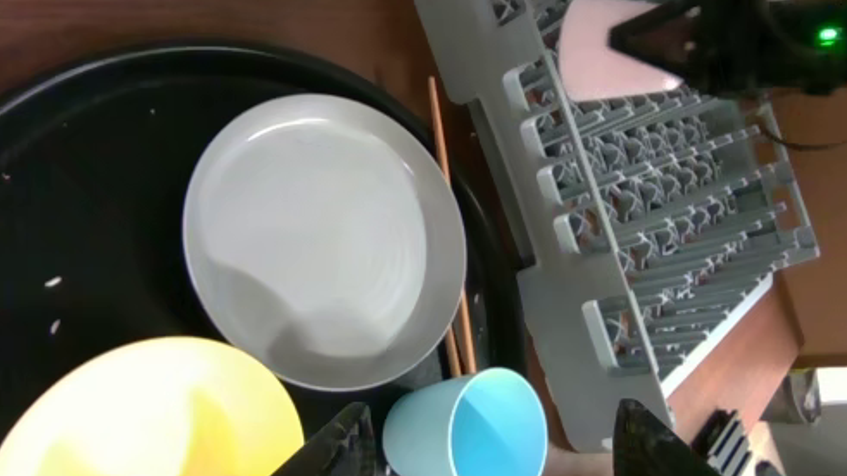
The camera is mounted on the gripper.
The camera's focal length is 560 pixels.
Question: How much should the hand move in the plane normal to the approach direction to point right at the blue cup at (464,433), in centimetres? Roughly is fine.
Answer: 2 centimetres to the left, 21 centimetres down.

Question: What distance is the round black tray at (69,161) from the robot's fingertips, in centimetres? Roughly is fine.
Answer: Roughly 29 centimetres.

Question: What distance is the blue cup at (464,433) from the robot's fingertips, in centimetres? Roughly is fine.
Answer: Roughly 29 centimetres.

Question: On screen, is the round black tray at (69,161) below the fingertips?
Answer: No.

